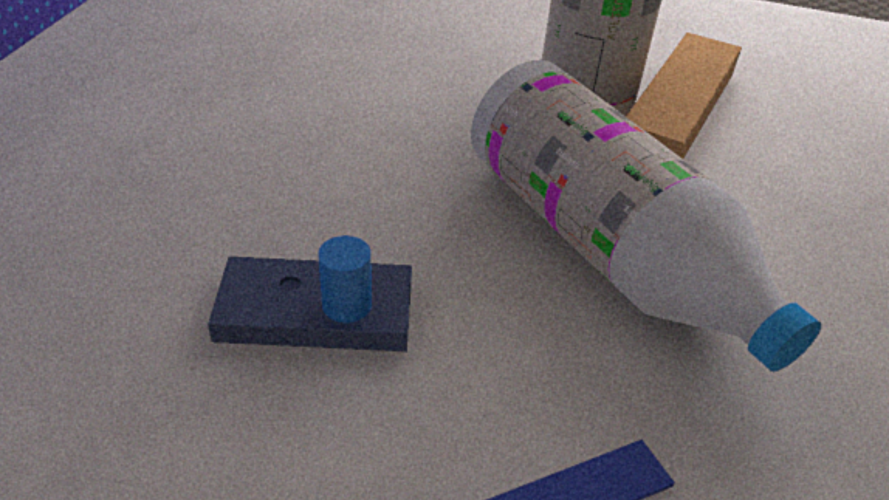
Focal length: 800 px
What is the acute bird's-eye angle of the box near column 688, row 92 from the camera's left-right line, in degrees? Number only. 62
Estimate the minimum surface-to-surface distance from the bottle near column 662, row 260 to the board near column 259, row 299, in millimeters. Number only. 78
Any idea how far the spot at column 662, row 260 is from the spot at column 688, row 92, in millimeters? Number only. 208
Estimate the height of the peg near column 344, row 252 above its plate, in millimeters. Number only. 34
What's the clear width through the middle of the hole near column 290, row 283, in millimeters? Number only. 11
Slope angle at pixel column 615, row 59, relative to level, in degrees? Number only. 90
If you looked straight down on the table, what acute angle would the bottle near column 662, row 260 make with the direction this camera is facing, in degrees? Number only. 34
